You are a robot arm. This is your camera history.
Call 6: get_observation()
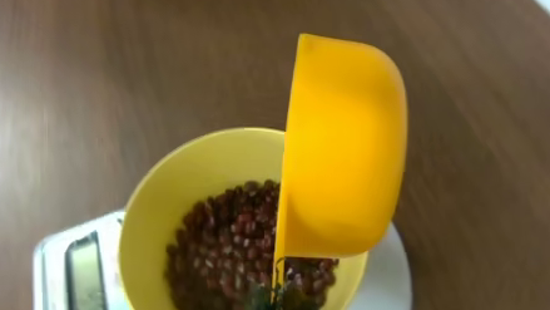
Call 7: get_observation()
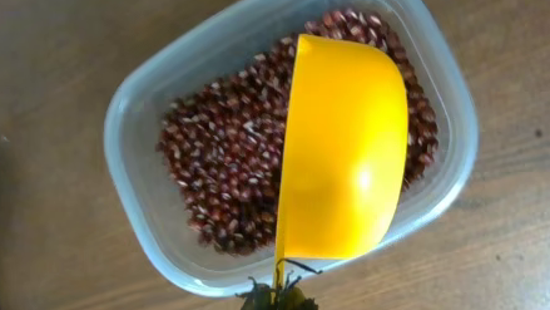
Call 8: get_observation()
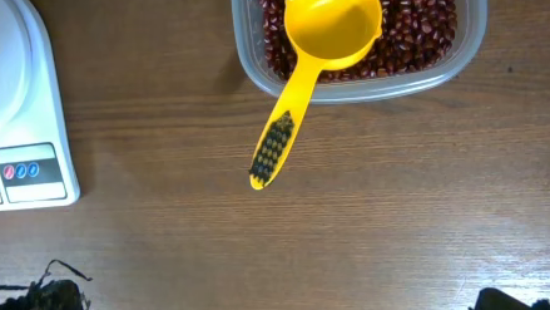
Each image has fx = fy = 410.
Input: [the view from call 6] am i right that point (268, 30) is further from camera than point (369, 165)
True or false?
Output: True
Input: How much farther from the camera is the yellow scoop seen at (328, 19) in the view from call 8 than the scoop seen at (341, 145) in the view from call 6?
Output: 16.8 centimetres
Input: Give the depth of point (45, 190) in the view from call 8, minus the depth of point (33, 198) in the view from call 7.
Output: 8.3 centimetres
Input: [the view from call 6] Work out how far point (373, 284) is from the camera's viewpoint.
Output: About 22.2 centimetres
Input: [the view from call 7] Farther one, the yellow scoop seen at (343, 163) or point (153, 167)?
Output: Point (153, 167)
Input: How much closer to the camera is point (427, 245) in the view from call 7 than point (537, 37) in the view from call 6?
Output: 15.1 centimetres
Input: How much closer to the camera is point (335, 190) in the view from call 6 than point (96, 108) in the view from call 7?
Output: 17.6 centimetres
